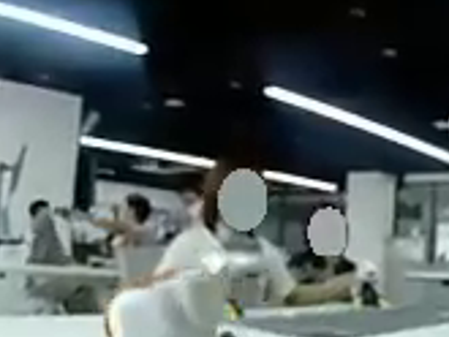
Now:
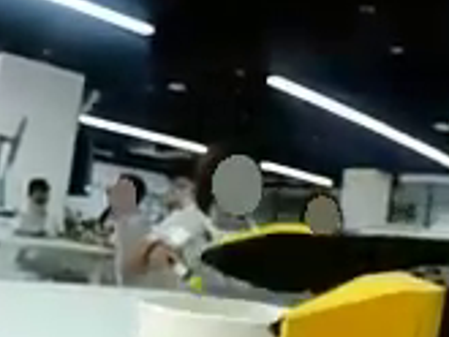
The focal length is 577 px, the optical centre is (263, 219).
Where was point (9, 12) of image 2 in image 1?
[1, 39]
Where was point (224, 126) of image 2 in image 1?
[225, 138]
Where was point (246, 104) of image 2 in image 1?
[244, 116]
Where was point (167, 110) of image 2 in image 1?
[166, 126]
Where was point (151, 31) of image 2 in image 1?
[143, 49]
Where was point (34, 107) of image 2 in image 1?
[33, 132]
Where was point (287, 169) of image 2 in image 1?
[291, 177]
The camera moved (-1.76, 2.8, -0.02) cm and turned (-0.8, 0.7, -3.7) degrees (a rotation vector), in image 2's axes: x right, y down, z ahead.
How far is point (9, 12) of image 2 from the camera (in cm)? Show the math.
In image 1: (1, 39)
Lens distortion: too large to triangulate
Estimated depth ~ 412.1 cm
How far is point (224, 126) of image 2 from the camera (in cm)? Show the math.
In image 1: (225, 138)
Lens distortion: small
Corrected for the turn = (225, 138) rotated by (0.8, -0.7, 3.7) degrees = (223, 127)
Shift in x = 223 - 224 = -1 px, too small to triangulate
Estimated depth ~ 543.8 cm
